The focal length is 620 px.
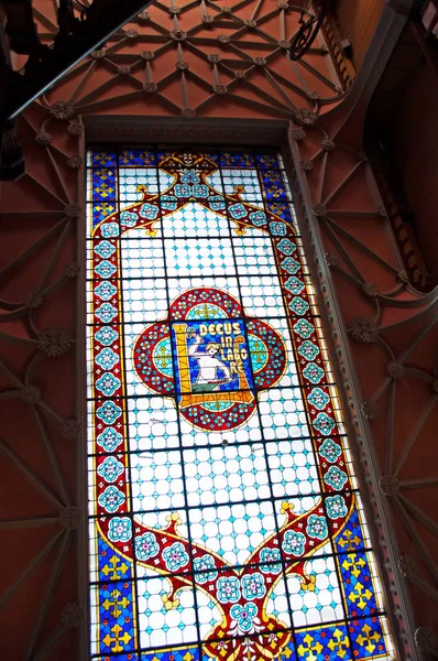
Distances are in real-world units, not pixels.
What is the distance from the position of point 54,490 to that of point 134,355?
2.34 m

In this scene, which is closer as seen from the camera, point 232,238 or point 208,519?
point 208,519

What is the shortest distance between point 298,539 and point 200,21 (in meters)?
10.3

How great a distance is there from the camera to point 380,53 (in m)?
10.8

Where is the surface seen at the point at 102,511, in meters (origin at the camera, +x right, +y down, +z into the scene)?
(-1.53, 2.38, 8.12)

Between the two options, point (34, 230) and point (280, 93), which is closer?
point (34, 230)

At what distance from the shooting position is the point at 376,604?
26.2 ft

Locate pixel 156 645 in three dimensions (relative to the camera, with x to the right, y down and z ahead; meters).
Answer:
(-0.75, 3.77, 7.42)

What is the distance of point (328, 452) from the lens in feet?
29.4

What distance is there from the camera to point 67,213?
995 centimetres

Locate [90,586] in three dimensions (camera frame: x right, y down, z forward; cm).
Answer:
(-159, 316, 764)

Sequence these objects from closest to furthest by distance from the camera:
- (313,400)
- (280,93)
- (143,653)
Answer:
1. (143,653)
2. (313,400)
3. (280,93)

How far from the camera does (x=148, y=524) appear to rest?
8.11m

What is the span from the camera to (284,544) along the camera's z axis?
8188mm

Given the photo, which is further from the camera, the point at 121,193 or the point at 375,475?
the point at 121,193

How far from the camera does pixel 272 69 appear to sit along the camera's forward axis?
12.4 m

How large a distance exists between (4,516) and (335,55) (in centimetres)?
1078

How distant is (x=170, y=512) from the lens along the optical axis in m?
8.21

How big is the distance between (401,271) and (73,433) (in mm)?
5896

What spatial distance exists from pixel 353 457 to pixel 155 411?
116 inches

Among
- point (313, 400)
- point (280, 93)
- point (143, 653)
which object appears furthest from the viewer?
point (280, 93)

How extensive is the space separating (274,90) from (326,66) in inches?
62.3

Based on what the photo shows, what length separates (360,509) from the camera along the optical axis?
28.2ft
